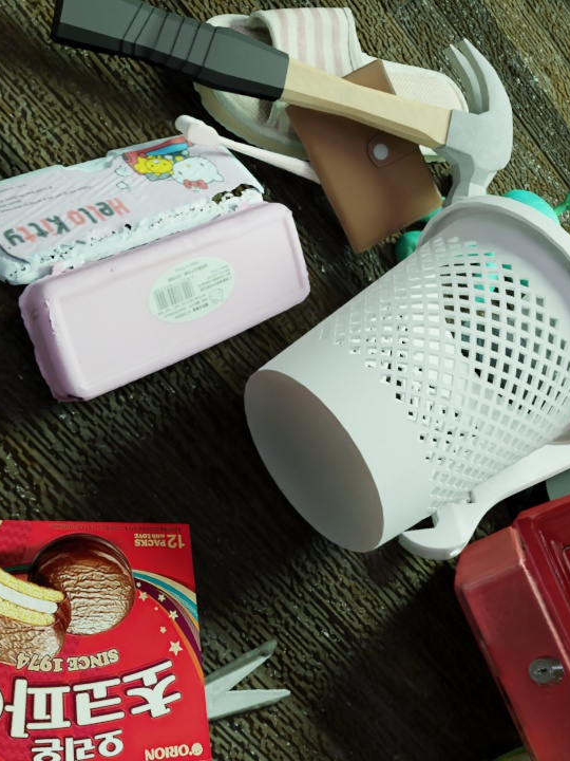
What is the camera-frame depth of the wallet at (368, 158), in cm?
73.0
